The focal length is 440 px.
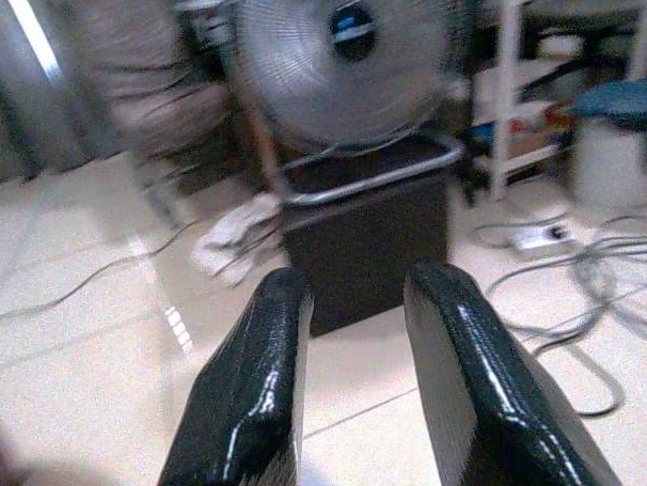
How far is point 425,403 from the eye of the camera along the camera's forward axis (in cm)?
8.6

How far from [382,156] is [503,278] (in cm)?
41.3

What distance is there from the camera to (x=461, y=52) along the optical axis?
835mm

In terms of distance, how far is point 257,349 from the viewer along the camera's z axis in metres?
0.07

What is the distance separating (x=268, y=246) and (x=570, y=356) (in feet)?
2.57

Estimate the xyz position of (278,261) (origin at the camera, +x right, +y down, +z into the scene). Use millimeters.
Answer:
(-126, 52, 1208)

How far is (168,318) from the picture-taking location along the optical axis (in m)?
1.09

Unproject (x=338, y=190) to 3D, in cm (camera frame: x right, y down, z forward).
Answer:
(3.0, -10.1, 84.5)

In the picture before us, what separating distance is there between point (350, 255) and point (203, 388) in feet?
2.72

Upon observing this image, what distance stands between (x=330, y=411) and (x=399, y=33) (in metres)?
0.70

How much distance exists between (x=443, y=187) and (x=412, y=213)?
8.1 centimetres

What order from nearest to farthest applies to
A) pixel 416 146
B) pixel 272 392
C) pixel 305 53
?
pixel 272 392
pixel 305 53
pixel 416 146

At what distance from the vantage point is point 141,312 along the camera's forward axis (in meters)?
1.12

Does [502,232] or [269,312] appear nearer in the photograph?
[269,312]

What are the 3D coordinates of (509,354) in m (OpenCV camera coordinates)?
(0.028, 0.017, 0.064)

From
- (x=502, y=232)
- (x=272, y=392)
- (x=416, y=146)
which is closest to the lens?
(x=272, y=392)

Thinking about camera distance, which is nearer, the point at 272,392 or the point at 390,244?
the point at 272,392

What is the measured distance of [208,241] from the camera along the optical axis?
1.27m

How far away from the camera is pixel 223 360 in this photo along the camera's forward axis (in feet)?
0.22

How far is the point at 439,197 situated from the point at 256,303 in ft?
2.80

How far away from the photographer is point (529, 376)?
0.200 ft

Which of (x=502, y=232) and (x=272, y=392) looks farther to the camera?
(x=502, y=232)

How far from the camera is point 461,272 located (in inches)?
3.38
